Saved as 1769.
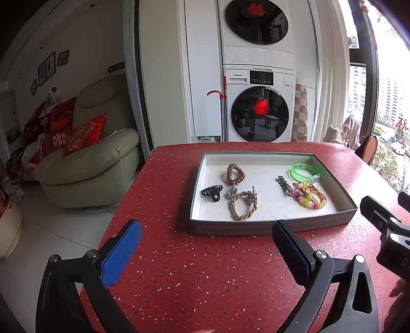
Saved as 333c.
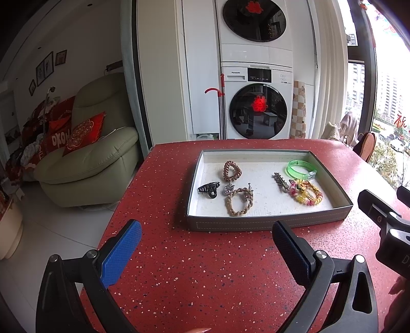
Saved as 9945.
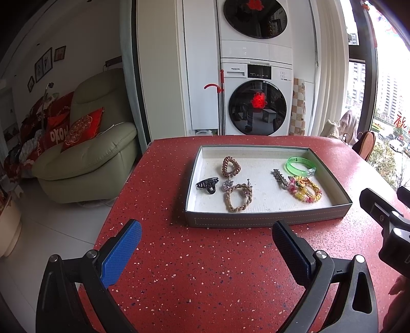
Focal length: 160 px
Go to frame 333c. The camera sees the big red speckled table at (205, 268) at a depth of 7.1 inches.
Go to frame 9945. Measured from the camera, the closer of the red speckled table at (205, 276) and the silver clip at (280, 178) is the red speckled table.
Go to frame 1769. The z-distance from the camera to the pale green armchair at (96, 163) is 28.9 inches.
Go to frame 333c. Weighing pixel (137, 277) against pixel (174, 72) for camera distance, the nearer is pixel (137, 277).
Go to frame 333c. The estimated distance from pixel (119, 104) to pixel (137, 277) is 54.7 inches.
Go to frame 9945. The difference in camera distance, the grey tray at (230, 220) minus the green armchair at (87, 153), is -20.3 inches.
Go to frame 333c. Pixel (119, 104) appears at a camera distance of 44.3 inches.
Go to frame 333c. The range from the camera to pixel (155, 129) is 39.6 inches.
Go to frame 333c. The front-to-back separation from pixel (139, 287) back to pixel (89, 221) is 30.2 inches.
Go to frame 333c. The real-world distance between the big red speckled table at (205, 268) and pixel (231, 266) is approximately 1.4 inches.
